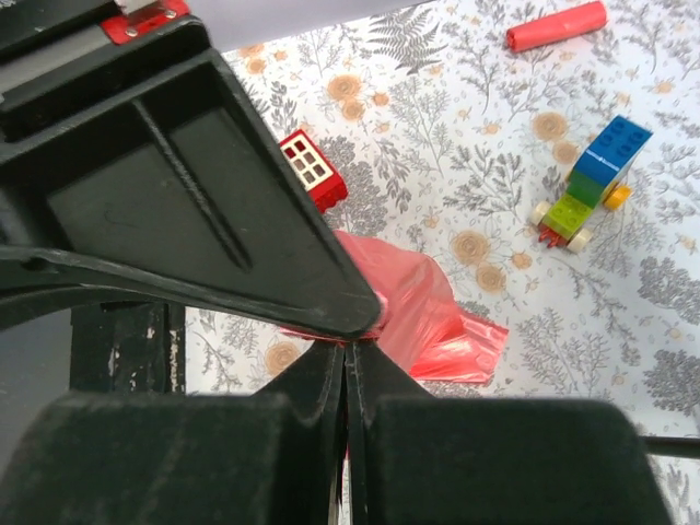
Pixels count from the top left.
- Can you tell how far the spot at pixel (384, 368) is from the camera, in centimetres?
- 9.6 centimetres
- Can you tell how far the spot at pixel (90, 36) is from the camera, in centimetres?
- 9.9 centimetres
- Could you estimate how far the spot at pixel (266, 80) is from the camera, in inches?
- 23.7 inches
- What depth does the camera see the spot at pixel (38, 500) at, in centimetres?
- 2.9 centimetres
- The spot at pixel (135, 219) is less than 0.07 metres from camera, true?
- no
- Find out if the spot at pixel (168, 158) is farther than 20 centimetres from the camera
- no
